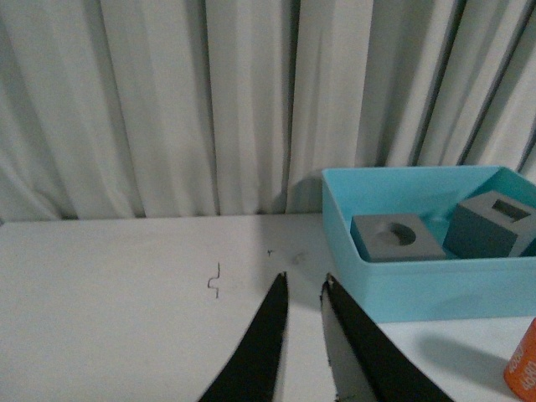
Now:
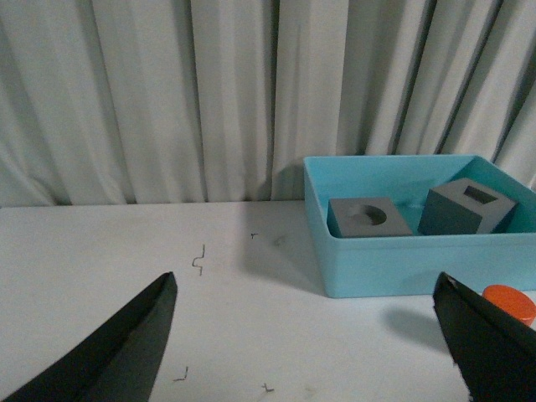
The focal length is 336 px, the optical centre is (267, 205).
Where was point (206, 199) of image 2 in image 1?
[218, 213]
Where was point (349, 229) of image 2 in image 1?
[378, 251]
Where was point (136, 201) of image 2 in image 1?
[145, 215]
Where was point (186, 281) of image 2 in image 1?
[202, 305]
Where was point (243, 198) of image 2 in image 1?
[257, 211]
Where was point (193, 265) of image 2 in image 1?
[209, 286]
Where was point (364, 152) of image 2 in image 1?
[385, 163]
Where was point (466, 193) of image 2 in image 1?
[495, 207]
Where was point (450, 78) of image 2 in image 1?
[478, 85]
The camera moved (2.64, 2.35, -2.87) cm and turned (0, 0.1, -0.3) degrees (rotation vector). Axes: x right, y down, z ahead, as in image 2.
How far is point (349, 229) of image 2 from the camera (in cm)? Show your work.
Same point in image 1: (378, 251)
Lens distortion: small
Without the rotation = (378, 251) rotated by (0, -0.1, 0.3) degrees = (377, 252)
Shift in x = 377 - 349 = 28 px
Pixels from centre = 377 - 267 = 110 px
Depth = (focal length × move right - pixels from centre × move ahead) / shift = (336 × 2.64 - 110 × (-2.87)) / 28 = (887.04 - (-315.7)) / 28 = 1202.74 / 28 = 43.0 cm
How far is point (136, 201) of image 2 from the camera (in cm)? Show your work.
Same point in image 1: (145, 215)
Lens distortion: small
Without the rotation = (145, 215) rotated by (0, -0.1, 0.3) degrees = (144, 214)
Shift in y = 214 - 201 = 13 px
Pixels from centre = 214 - 205 = 9 px
Depth = (focal length × move down - pixels from centre × move ahead) / shift = (336 × 2.35 - 9 × (-2.87)) / 13 = (789.6 - (-25.83)) / 13 = 815.43 / 13 = 62.7 cm
